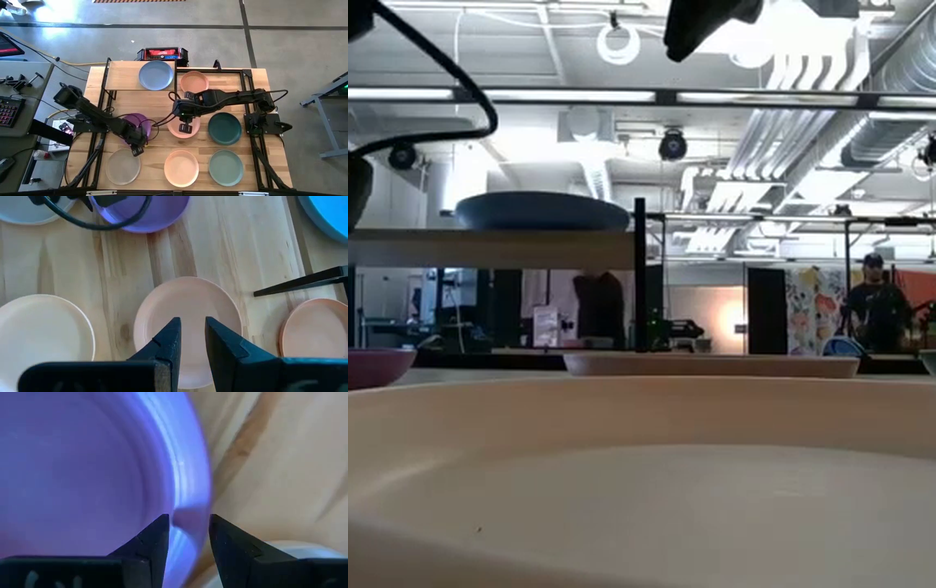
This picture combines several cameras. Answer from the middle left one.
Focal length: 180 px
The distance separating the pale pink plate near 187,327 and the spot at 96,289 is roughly 186 millimeters.
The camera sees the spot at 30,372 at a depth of 34 millimeters.
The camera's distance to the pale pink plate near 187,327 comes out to 340 millimeters.
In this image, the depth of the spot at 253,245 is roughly 375 millimeters.
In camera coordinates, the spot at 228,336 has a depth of 77 millimeters.
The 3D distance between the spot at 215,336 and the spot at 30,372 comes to 68 millimeters.
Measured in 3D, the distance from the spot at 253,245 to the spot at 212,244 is 90 millimeters.
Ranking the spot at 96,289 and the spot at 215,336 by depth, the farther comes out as the spot at 96,289.
